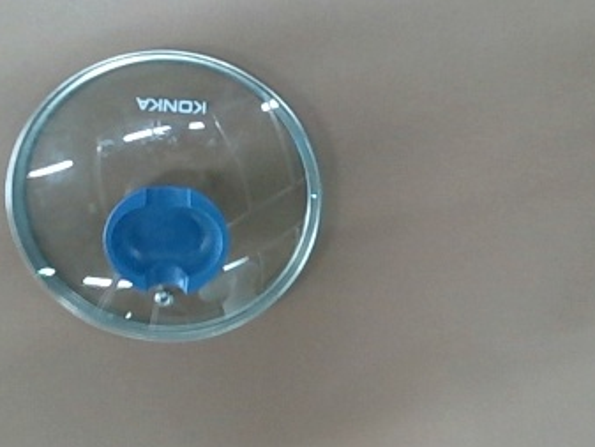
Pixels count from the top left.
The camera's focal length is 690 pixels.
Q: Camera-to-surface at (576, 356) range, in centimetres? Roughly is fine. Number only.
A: 46
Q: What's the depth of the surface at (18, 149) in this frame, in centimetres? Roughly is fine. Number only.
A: 36
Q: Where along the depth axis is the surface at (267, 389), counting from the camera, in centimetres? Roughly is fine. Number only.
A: 44
